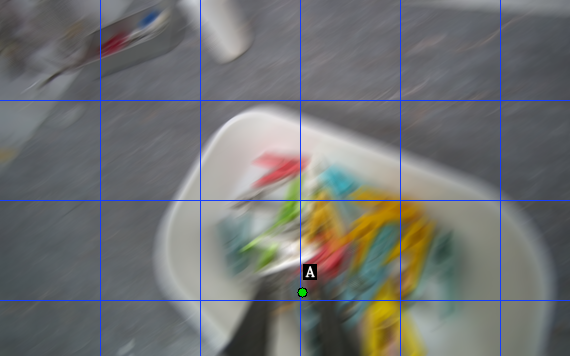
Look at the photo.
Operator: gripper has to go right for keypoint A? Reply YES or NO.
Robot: YES
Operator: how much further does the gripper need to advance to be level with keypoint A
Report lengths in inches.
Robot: 1.7 in
